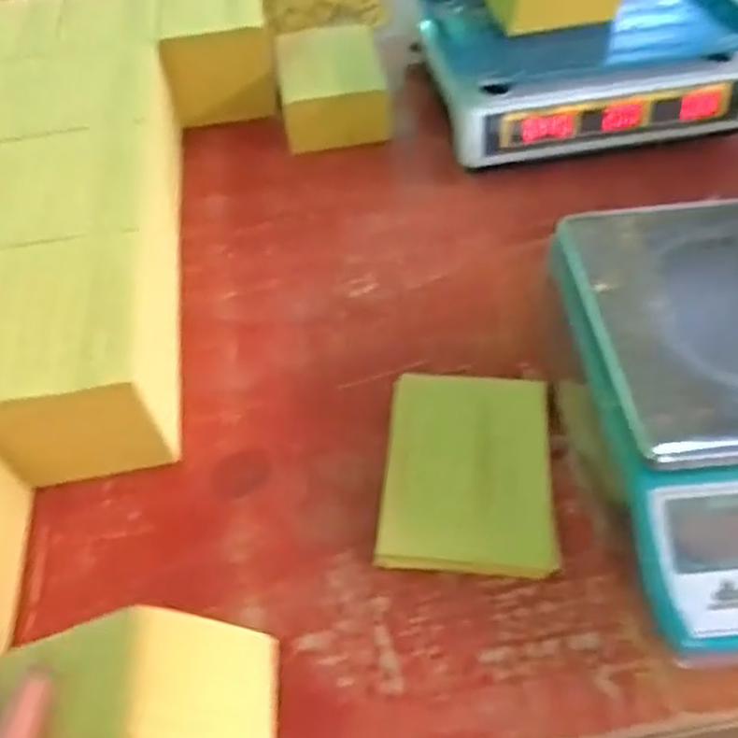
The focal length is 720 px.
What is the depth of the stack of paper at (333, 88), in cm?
84.1
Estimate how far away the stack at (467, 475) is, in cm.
54.4
